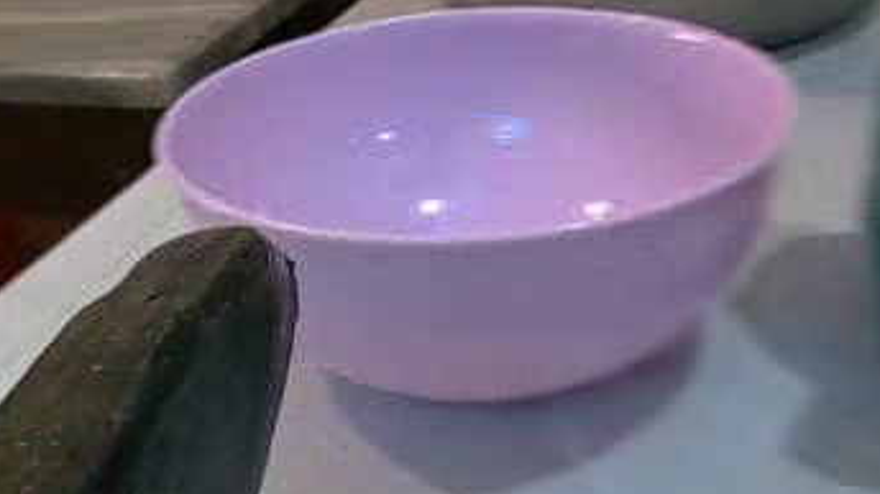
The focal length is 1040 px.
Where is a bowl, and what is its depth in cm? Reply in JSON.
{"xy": [507, 200], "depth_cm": 29.9}
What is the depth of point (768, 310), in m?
0.271
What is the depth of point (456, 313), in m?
0.190
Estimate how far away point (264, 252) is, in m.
0.092
